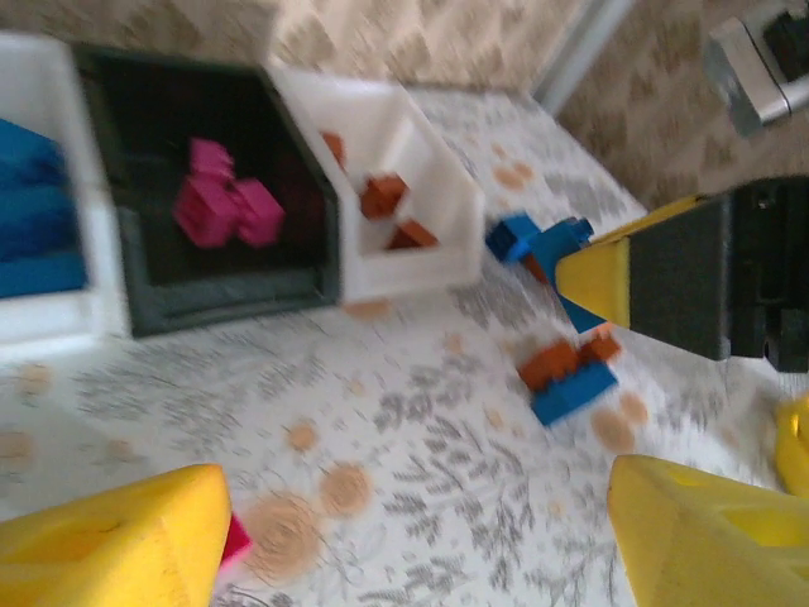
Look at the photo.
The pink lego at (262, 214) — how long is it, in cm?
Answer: 4.6cm
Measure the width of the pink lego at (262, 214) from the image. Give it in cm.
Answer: 2.8cm
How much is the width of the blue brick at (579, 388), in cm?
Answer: 2.0cm
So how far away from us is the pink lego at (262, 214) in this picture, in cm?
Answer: 32.6cm
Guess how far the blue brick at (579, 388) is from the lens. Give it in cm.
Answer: 34.8cm
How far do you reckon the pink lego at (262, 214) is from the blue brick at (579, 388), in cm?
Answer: 25.0cm
